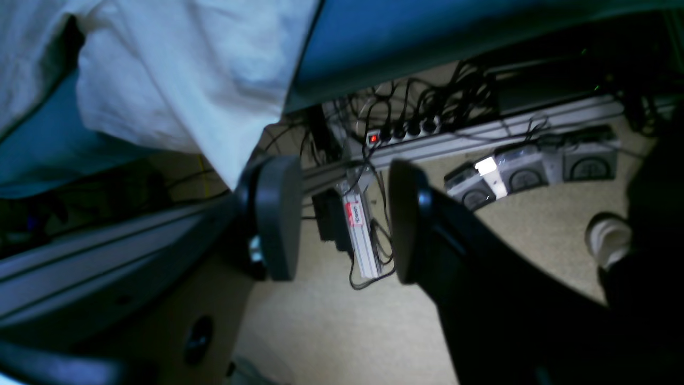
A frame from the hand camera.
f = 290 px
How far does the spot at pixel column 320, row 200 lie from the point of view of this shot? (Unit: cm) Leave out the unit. 97.2
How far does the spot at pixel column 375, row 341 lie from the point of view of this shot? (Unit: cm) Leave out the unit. 109.3
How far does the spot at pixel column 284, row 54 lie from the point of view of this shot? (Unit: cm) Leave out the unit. 14.7
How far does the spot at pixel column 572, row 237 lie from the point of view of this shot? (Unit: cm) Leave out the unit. 74.2
